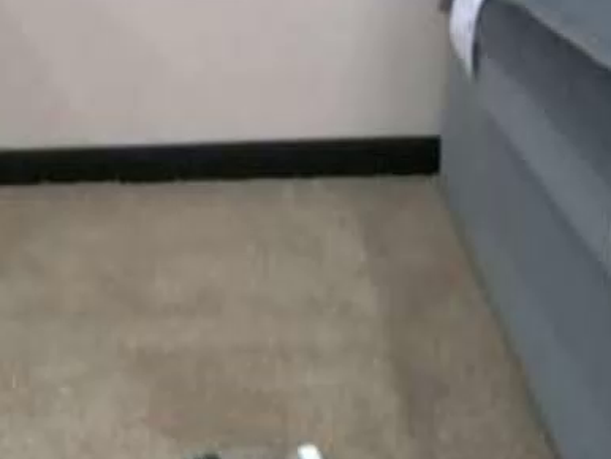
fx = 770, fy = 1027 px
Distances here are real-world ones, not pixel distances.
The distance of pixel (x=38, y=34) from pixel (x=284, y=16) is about thirty-nine centimetres.
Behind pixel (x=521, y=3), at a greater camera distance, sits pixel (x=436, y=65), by fifty centimetres.
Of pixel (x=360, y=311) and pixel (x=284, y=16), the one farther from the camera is pixel (x=284, y=16).
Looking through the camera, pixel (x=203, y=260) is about one hundred four centimetres away.
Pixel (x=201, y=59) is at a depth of one hundred twenty-one centimetres.
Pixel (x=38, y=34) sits one hundred eighteen centimetres from the camera.
